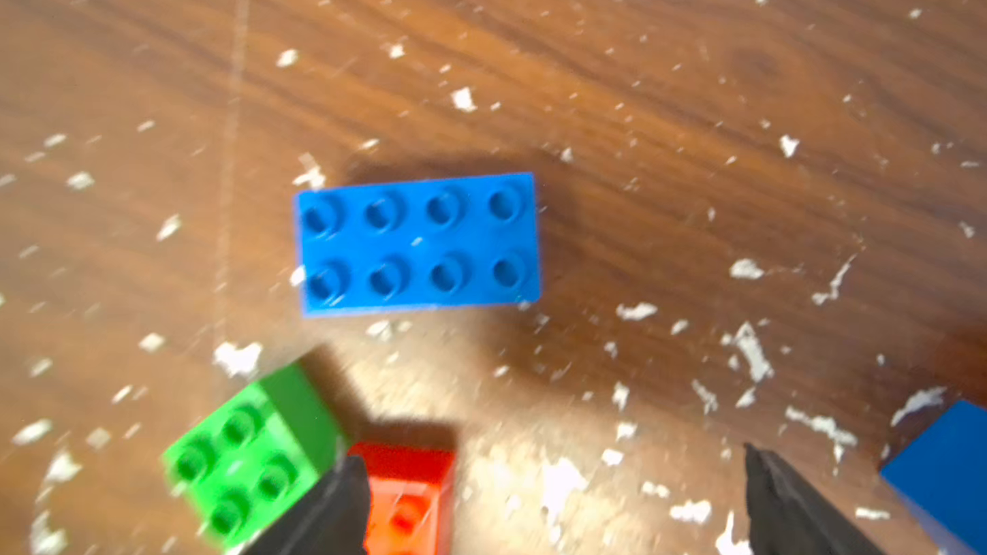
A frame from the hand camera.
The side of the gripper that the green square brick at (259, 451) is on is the left.
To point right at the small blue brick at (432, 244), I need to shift 29 millimetres left and 30 millimetres up.
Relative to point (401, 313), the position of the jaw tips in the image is lower.
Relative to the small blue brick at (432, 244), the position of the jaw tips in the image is lower.
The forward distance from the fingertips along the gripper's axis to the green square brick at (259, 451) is 21 millimetres.
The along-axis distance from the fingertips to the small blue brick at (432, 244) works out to 42 millimetres.
